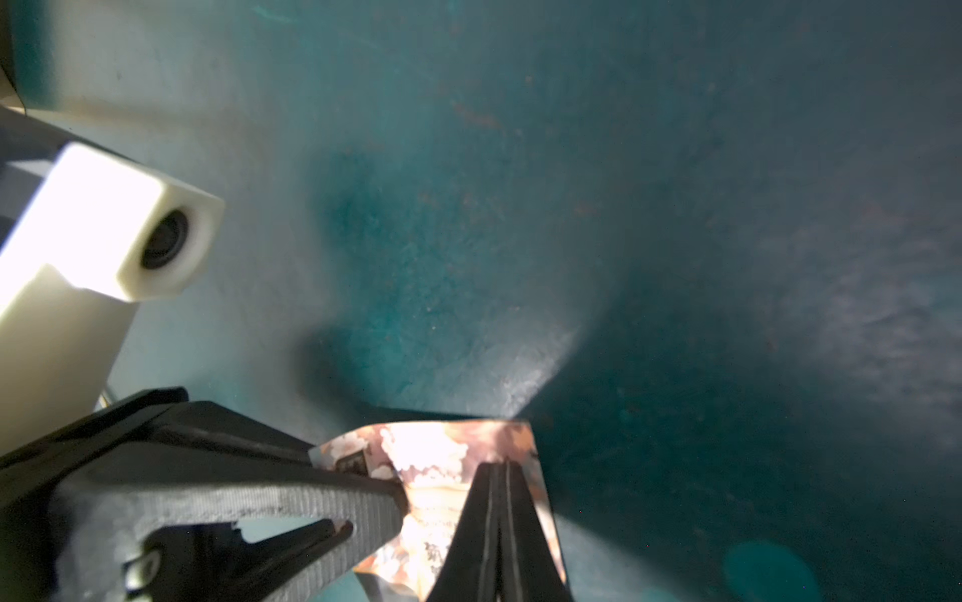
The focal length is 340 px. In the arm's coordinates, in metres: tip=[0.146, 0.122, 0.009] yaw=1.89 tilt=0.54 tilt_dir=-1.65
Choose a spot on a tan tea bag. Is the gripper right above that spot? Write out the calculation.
Tan tea bag: at (431, 447)
Where the gripper would land: (499, 476)
Gap right in the image ≈ -0.022 m
Gap up in the image ≈ 0.002 m
Image right, in the arm's axes = (cos(yaw), sin(yaw)) = (cos(1.89), sin(1.89)) = (-0.314, 0.949)
Image up, in the arm's axes = (-sin(yaw), cos(yaw)) = (-0.949, -0.314)
Move = gap right × image right + gap up × image up = -0.022 × (-0.314, 0.949) + 0.002 × (-0.949, -0.314) = (0.005, -0.022) m
Target = tip + move = (0.146, 0.122) + (0.005, -0.022) = (0.151, 0.100) m
Distance to move = √(0.005² + (-0.022)²) = 0.023 m
Lined up (within 0.02 m)? 0.023 ≥ 0.02, so no
